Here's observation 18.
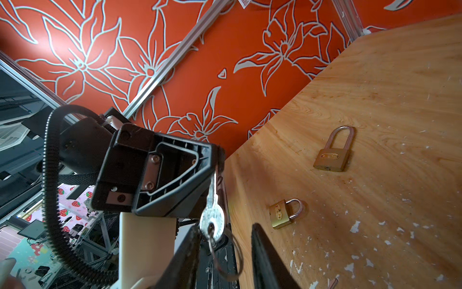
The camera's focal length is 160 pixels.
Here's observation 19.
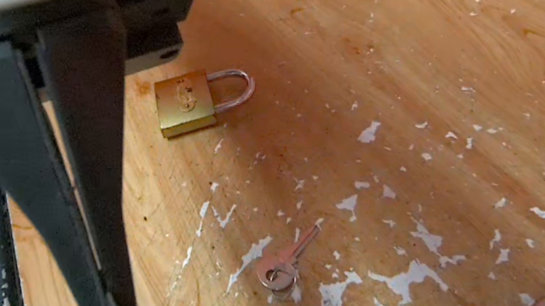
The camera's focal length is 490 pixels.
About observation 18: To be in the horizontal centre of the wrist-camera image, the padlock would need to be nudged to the left.
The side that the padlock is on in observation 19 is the left.
